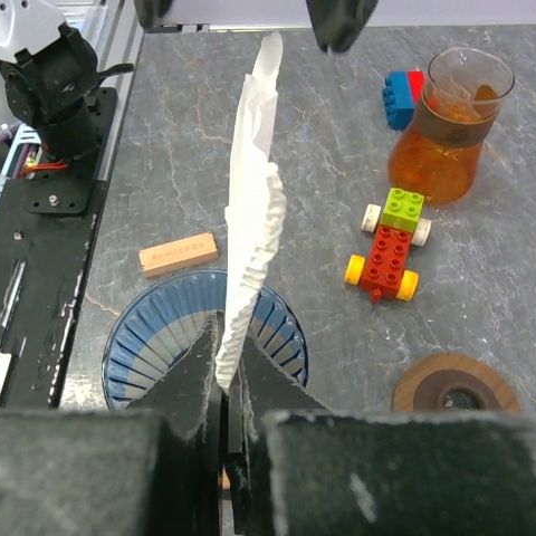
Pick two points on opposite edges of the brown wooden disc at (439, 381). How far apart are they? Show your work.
True span ~ 8.5 cm
Endpoints: (399, 381), (505, 382)
Span in the image = sqrt((505 - 399)**2 + (382 - 381)**2) = 106 px
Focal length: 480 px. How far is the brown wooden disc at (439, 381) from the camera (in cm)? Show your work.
Depth = focal length * true span / span in the image = 480 * 8.5 / 106 = 38.5 cm
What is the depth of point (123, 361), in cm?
23.5
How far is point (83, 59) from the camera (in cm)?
45.9
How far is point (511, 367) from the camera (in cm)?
41.1
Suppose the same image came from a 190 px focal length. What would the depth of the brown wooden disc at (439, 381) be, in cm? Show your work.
Depth = focal length * true span / span in the image = 190 * 8.5 / 106 = 15.2 cm
